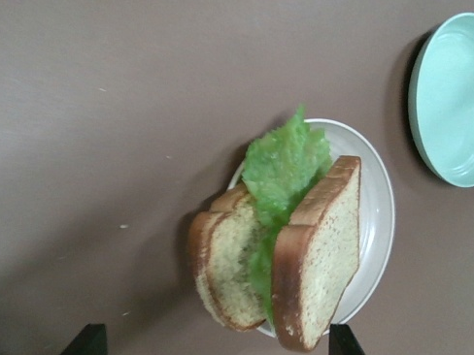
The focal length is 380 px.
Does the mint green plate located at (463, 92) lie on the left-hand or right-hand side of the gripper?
The mint green plate located at (463, 92) is positioned to the gripper's right.

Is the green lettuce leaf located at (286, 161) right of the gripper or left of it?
The lateral correction needed for the green lettuce leaf located at (286, 161) is to the right.

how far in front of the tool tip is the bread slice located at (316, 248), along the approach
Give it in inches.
The fingertips would draw even with the bread slice located at (316, 248) after a forward move of 2.8 in.

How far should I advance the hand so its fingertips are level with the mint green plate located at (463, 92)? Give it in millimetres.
The fingertips would draw even with the mint green plate located at (463, 92) after a forward move of 298 mm.

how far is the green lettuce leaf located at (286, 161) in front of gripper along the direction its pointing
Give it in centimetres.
Along where the gripper points, the separation between its tips and the green lettuce leaf located at (286, 161) is 12.1 cm.

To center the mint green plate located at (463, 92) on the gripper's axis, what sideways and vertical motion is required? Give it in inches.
Aligning the claw with the mint green plate located at (463, 92) in the gripper frame takes 10.8 in right and 6.0 in up.

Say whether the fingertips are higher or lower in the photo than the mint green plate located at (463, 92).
In the photo, the fingertips appear lower than the mint green plate located at (463, 92).

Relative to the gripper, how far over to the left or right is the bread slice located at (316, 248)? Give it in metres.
Centering the tool tip on the bread slice located at (316, 248) calls for a sideways translation of 0.055 m right.

